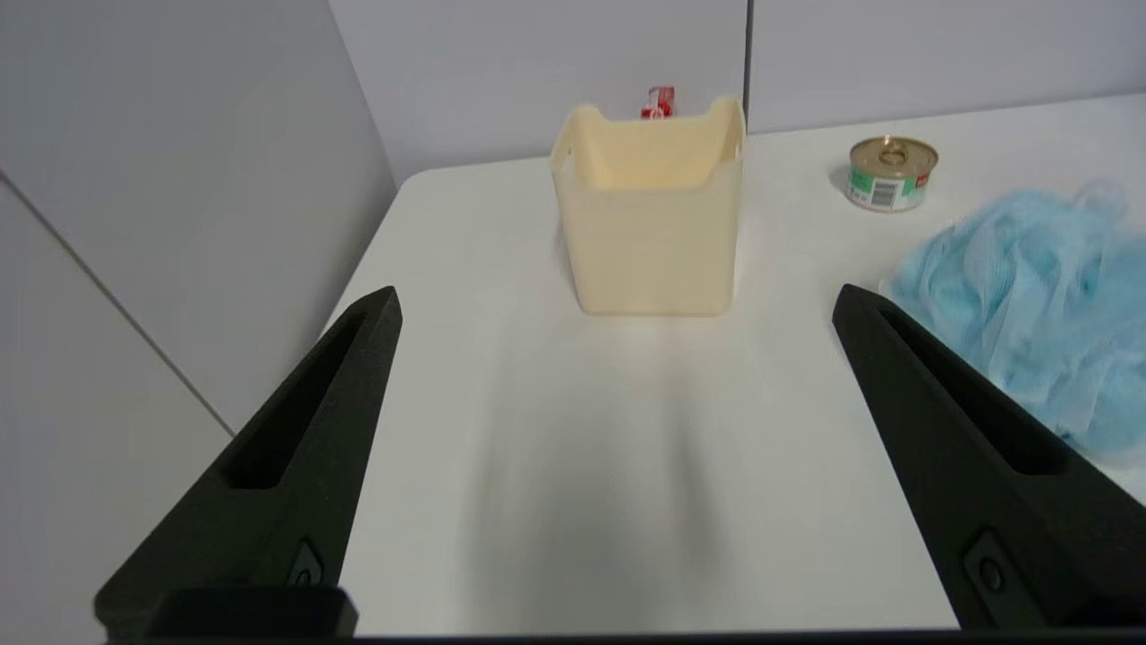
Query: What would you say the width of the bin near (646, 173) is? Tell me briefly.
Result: It measures about 4.3 inches.
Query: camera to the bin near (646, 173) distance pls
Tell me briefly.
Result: Somewhere near 16.8 inches.
